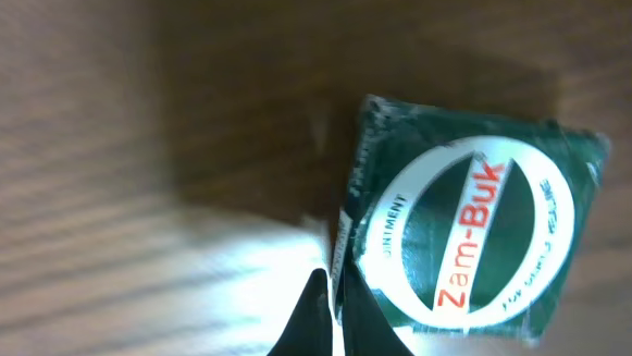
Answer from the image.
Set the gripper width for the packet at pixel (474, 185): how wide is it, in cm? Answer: approx. 6.0 cm
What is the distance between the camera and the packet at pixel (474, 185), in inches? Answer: approx. 3.3 in
